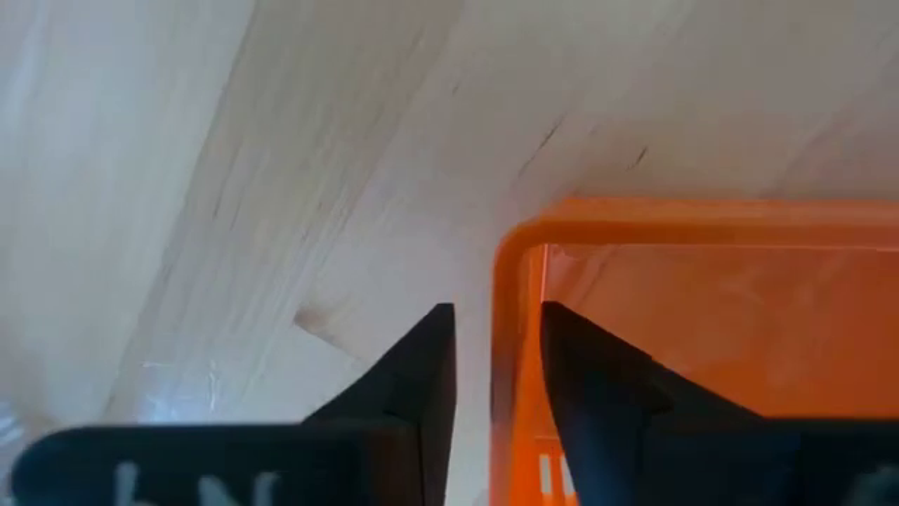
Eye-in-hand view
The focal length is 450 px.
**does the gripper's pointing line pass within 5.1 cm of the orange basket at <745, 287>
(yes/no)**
No

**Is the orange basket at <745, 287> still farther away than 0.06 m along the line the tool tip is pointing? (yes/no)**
No

